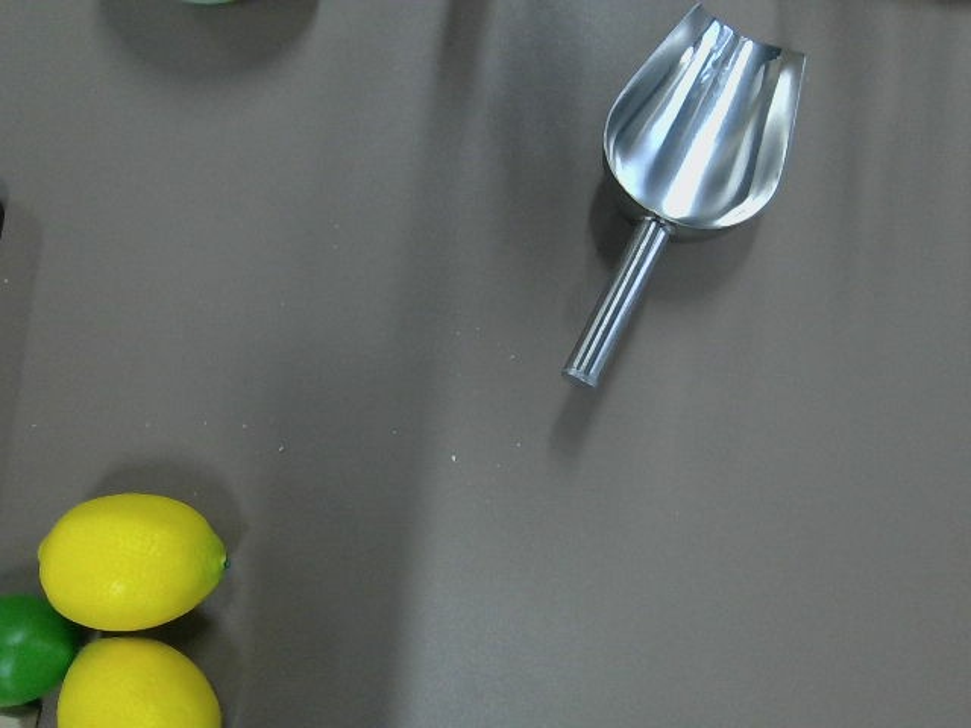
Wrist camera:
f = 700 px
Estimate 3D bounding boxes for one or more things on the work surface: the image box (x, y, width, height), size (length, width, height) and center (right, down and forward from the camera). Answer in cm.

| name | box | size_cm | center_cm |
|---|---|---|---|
| yellow lemon | [38, 493, 190, 138] | [8.0, 6.1, 6.3] | [-17.4, 9.8, 36.3] |
| metal scoop | [563, 5, 243, 382] | [22.6, 9.4, 5.5] | [9.9, -9.0, 38.2] |

